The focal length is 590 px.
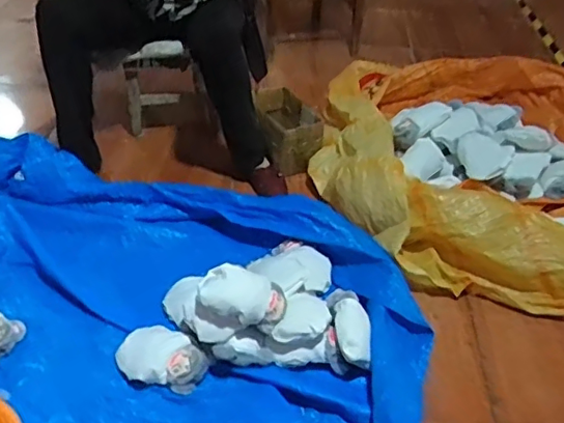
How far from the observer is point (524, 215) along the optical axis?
4.655 feet

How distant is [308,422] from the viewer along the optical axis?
1.102m

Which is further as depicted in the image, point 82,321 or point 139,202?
point 139,202

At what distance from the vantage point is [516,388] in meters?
1.211

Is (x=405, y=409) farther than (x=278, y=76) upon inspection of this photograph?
No

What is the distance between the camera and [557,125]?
1.863 m

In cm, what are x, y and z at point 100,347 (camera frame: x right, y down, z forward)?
(-37.4, 28.1, 122.0)

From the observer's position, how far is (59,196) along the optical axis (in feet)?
4.840

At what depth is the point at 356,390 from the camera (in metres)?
1.132

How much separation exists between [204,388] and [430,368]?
1.486 ft

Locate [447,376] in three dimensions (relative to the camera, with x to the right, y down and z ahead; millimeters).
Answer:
(334, 334, 1181)

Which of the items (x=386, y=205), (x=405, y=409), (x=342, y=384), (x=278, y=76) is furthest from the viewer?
(x=278, y=76)

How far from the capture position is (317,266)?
135.3 cm

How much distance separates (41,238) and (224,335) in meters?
0.534

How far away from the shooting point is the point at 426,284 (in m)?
1.364

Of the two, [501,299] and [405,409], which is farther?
[501,299]

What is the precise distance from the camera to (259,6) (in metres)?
2.103

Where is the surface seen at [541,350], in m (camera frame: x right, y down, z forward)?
(0.571, 0.307, 1.281)

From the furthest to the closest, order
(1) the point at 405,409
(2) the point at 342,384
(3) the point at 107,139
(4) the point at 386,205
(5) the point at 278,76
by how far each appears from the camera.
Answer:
(5) the point at 278,76
(3) the point at 107,139
(4) the point at 386,205
(2) the point at 342,384
(1) the point at 405,409

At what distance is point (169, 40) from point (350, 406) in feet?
3.380

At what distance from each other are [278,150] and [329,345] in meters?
0.596

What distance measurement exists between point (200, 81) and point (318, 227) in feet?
1.910

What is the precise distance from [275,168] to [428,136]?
1.404 ft
